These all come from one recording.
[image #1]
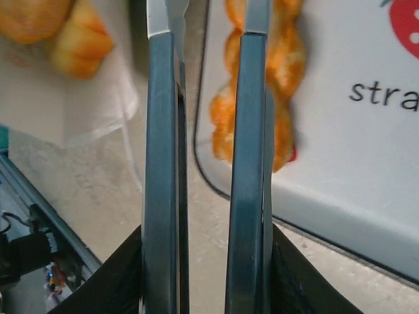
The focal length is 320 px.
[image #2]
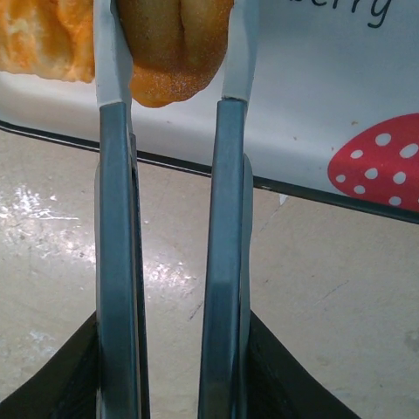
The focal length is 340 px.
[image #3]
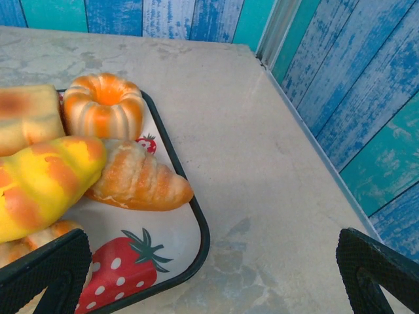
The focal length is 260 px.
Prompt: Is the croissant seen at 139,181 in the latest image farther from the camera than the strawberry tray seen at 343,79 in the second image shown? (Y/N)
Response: Y

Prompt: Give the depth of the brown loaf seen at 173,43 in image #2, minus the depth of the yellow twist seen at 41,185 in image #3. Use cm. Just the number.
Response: -5.1

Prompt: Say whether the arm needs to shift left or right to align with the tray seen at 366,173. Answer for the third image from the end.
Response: right

